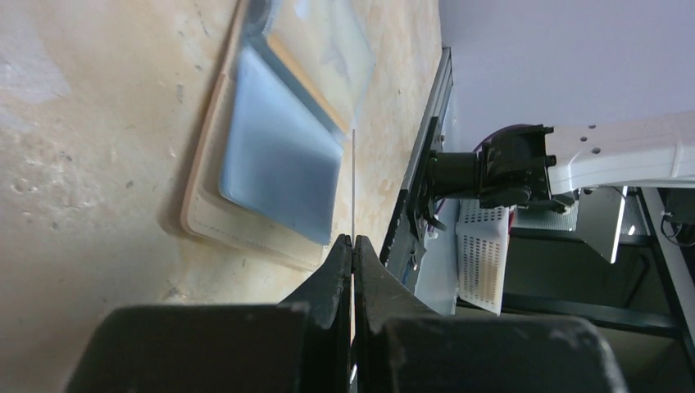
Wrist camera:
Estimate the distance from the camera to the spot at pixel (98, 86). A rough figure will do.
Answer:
9 centimeters
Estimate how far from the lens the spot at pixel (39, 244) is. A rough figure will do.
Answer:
8 centimeters
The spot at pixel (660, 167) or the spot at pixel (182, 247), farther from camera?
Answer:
The spot at pixel (660, 167)
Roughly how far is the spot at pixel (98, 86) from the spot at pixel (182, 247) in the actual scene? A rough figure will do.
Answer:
5 centimeters
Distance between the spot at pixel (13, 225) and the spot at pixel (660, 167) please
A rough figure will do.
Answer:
48 centimeters
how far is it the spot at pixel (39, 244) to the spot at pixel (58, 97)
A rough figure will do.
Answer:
4 centimeters
